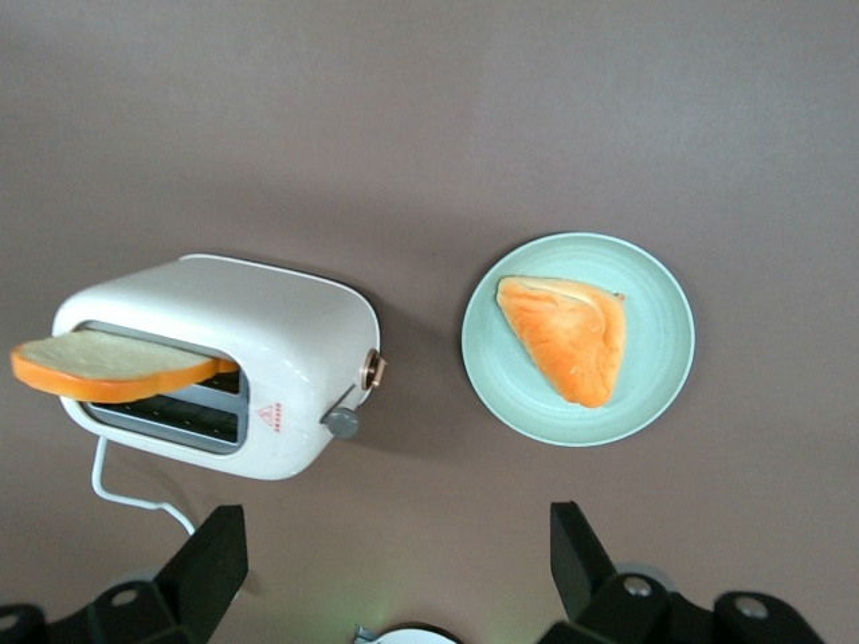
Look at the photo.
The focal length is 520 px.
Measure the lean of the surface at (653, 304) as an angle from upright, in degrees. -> roughly 79°
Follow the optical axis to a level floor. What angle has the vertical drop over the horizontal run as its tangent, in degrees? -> roughly 70°
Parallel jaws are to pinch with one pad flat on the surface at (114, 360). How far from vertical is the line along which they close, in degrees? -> roughly 85°
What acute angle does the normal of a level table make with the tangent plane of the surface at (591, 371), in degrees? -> roughly 55°
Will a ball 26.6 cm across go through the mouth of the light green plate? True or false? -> false
